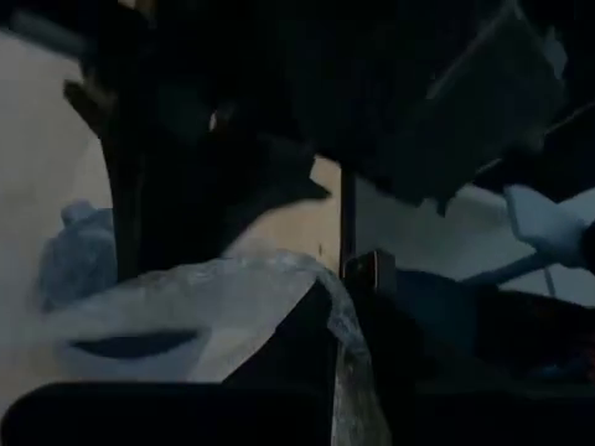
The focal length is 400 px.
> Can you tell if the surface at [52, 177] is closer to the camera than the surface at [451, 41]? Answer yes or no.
No.
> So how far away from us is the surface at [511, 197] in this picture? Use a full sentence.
The estimated depth of the surface at [511, 197] from the camera is 60.5 centimetres.
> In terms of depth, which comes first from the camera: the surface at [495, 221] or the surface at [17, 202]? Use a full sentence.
Comparing how far the surface at [495, 221] and the surface at [17, 202] are from the camera, the nearer is the surface at [17, 202].
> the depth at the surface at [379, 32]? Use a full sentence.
Measured from the camera, the surface at [379, 32] is 7.3 centimetres away.
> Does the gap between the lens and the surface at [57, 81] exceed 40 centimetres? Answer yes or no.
No.
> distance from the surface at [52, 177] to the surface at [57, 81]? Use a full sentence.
The actual distance between the surface at [52, 177] and the surface at [57, 81] is close to 9.0 centimetres.
